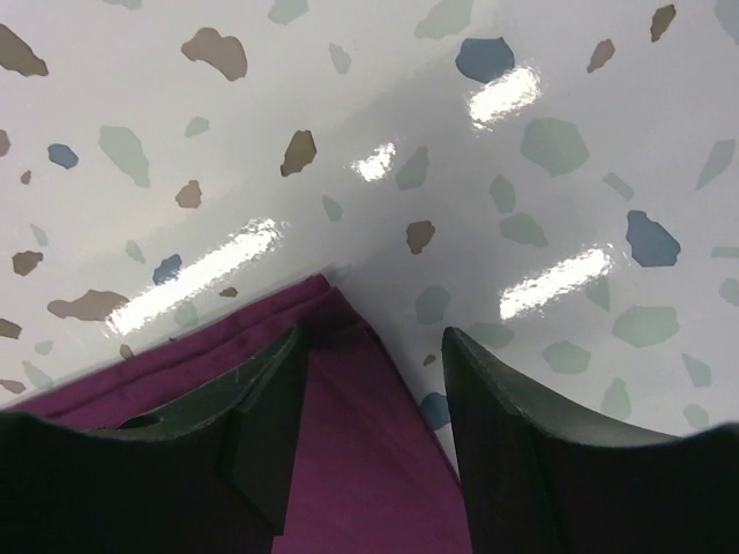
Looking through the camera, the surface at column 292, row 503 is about 17.9 centimeters away.
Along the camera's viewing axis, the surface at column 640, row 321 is 14.7 centimeters out.
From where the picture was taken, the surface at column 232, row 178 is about 14.3 centimeters away.
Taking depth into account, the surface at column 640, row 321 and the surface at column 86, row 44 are 19.2 centimeters apart.
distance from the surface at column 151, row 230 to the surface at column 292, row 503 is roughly 11.7 centimeters
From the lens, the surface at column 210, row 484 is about 6.4 centimeters away.
